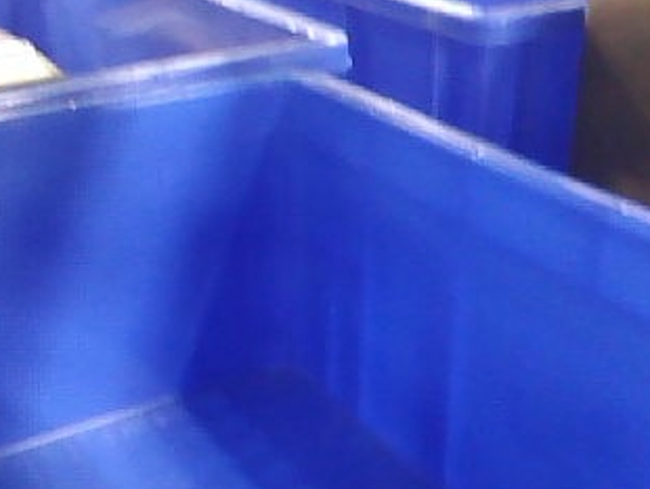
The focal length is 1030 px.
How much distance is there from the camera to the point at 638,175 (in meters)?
0.558

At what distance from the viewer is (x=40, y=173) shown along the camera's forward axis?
0.441 meters

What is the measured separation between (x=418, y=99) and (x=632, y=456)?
310mm

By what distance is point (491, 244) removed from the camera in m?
0.383

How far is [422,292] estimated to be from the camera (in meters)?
0.429

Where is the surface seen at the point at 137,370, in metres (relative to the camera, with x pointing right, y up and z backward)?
(-0.092, -0.062, -0.504)

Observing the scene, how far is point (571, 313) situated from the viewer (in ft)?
1.169

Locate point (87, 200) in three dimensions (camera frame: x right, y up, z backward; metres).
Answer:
(-0.107, 0.020, -0.460)

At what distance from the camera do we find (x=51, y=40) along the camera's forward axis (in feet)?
2.692

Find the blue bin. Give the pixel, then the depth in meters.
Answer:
[477,299], 0.399 meters

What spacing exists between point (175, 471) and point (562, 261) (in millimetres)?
215

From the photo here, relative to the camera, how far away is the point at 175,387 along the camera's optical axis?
51.7 centimetres

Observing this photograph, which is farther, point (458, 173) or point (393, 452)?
point (393, 452)

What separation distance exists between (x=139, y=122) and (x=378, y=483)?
0.635ft

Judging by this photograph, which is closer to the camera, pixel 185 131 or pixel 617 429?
pixel 617 429

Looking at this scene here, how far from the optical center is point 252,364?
532mm

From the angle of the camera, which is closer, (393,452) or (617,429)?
(617,429)

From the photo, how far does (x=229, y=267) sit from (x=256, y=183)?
0.045 meters
